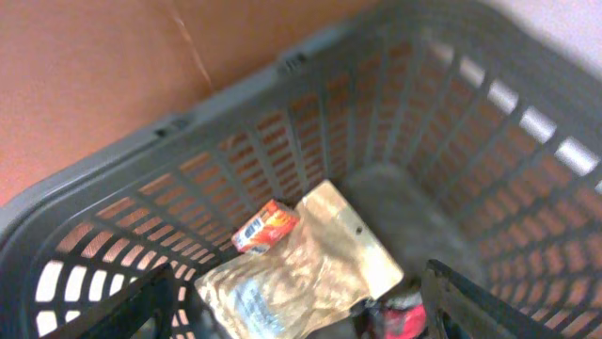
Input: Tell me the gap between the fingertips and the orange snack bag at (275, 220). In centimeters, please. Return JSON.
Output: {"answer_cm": 26.9}
